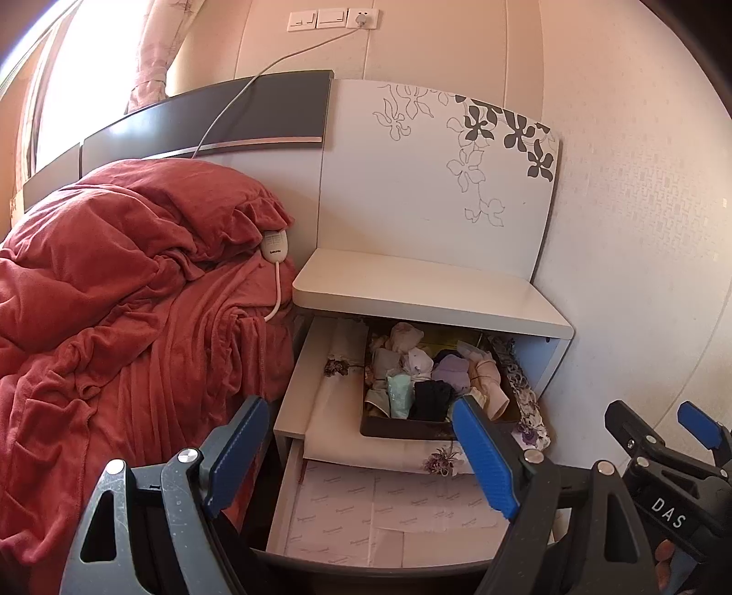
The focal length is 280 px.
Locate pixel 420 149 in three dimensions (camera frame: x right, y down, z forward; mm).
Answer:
(121, -340, 520)

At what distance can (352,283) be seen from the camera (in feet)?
1.574

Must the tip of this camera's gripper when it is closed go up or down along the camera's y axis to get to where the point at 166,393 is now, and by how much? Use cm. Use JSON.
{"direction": "down", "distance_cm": 5.2}

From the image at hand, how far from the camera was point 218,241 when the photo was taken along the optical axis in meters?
0.405

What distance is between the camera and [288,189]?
572 millimetres

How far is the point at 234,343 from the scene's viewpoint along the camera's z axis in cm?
34.1

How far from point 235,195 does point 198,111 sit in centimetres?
31.6

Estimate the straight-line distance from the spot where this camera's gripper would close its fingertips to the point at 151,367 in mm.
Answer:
245

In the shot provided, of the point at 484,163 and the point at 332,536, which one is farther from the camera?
the point at 484,163

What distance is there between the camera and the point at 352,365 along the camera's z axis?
54.7 centimetres

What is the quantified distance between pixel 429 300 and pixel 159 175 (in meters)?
0.513

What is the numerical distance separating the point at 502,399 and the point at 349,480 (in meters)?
0.301

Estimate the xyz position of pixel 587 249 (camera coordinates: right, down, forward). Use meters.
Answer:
(0.451, -0.122, 0.424)

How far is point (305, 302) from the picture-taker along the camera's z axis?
0.443 meters

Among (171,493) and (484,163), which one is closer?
(171,493)

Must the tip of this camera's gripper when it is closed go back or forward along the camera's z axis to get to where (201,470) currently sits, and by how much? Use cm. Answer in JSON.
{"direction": "back", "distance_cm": 6.8}

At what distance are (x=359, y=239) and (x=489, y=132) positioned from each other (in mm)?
393

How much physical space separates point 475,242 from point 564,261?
0.219 meters

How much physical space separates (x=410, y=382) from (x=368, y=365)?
8.8 centimetres

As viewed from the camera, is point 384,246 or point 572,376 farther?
point 384,246

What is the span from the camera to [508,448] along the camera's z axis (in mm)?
75

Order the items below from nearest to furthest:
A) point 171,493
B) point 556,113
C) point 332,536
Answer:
point 171,493 < point 332,536 < point 556,113

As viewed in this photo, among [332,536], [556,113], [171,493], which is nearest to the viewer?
[171,493]

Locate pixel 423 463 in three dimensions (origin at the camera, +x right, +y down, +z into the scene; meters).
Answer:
(0.095, 0.240, 0.387)

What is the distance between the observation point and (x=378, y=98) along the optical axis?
0.473 metres

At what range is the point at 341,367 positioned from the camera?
537 millimetres

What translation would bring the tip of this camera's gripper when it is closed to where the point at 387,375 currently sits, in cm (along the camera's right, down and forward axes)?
(4.0, 7.1, 31.4)
